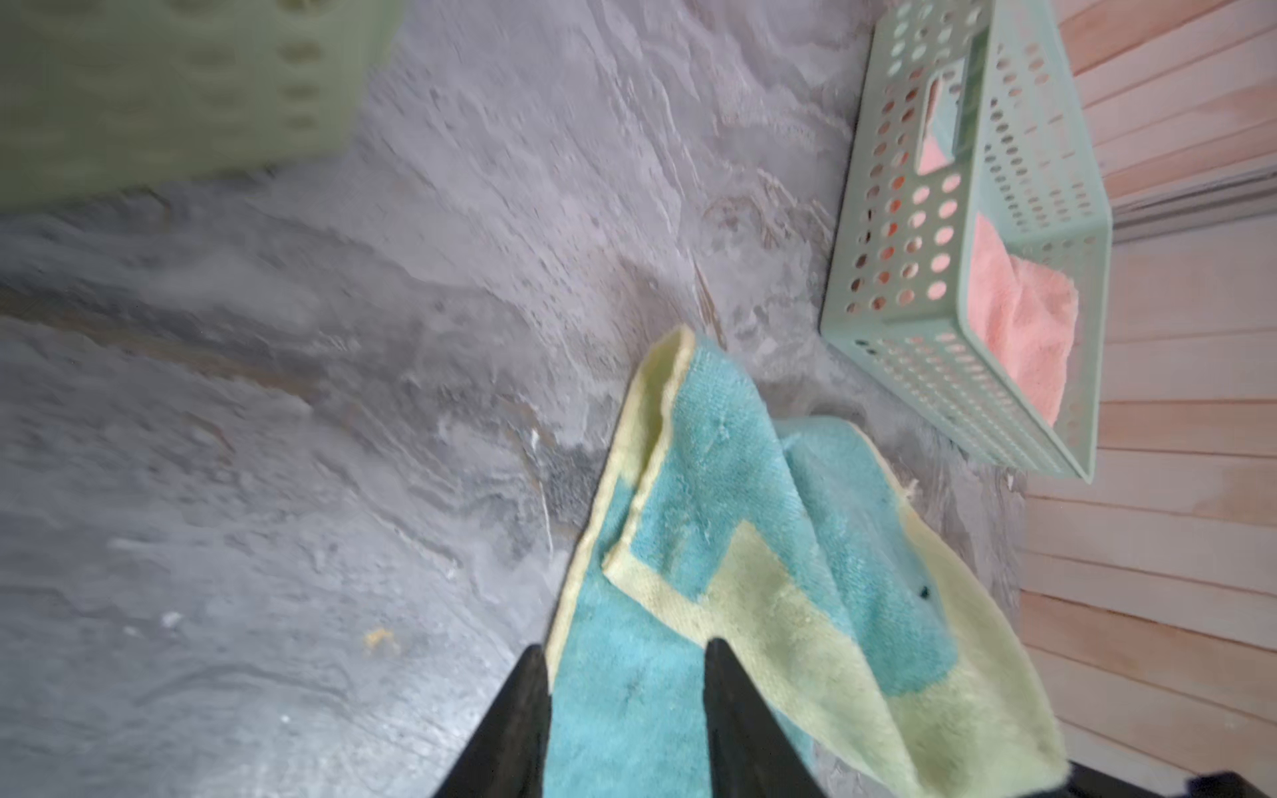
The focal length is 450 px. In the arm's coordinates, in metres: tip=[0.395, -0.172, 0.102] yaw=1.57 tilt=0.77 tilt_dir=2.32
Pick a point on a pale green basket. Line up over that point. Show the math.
Pale green basket: pixel (986, 48)
Where the gripper would land: (481, 564)
Error right in the image ≈ 0.241 m
Error up in the image ≈ 0.237 m
Image right, in the arm's axes = (cos(yaw), sin(yaw)) = (cos(1.57), sin(1.57)) = (0.001, 1.000)
Image up, in the arm's axes = (-sin(yaw), cos(yaw)) = (-1.000, 0.001)
Move = error right × image right + error up × image up = 0.241 × (0.001, 1.000) + 0.237 × (-1.000, 0.001) = (-0.237, 0.241) m
Target = tip + move = (0.395, -0.172) + (-0.237, 0.241) = (0.158, 0.069) m
Length of the move = √((-0.237)² + 0.241²) = 0.338 m
Lined up before the move (within 0.02 m)? 0.338 ≥ 0.02, so no
